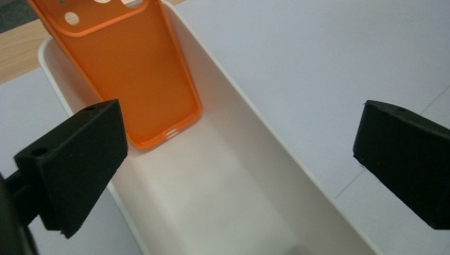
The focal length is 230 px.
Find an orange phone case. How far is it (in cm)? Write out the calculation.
Position in the image: (132, 80)
Opposite edges: (86, 79), (167, 19)
Size in the image = sqrt((167 - 86)^2 + (79 - 19)^2) = 101 px
True size ≈ 7.6 cm
Depth = focal length * true size / size in the image = 230 * 7.6 / 101 = 17.3 cm
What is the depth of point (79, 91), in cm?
18.1
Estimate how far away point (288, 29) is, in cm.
30.1
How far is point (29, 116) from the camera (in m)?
0.227
